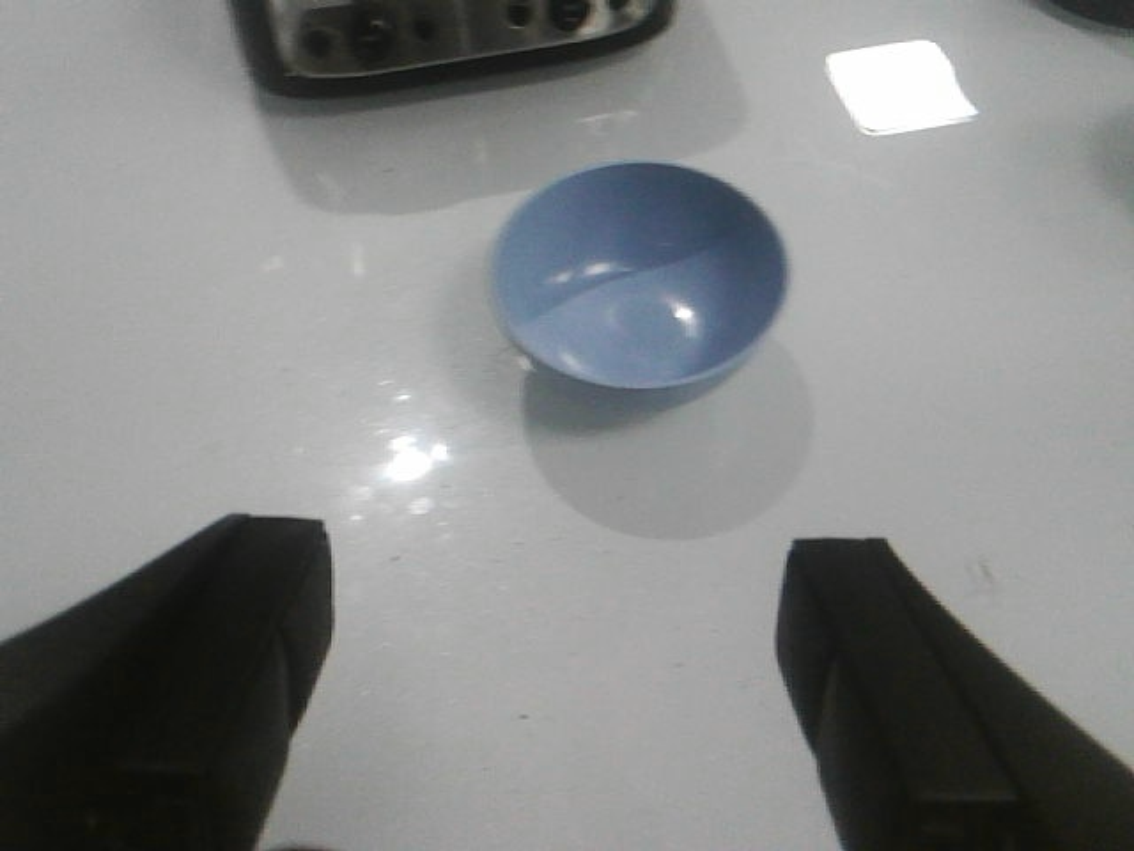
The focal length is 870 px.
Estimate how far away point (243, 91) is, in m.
0.53
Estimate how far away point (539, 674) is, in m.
0.33
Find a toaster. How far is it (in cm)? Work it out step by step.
Position in the image: (305, 45)
Edges: (245, 47), (622, 47)
Size in the image = 622 − 245 = 377 px
Actual size ≈ 21.5 cm
Distance = focal length × actual size / size in the image = 870 × 21.5 / 377 = 49.6 cm
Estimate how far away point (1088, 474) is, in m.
0.38
